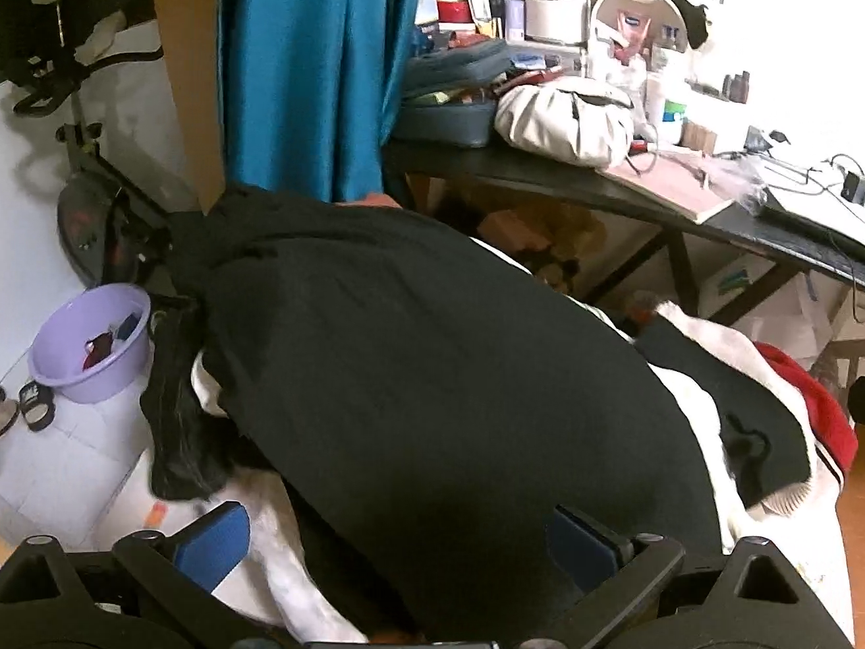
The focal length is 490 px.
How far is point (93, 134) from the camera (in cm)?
107.0
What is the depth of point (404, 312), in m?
0.352
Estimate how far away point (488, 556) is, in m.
0.334
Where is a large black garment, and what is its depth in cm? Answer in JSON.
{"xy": [429, 393], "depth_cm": 34.0}
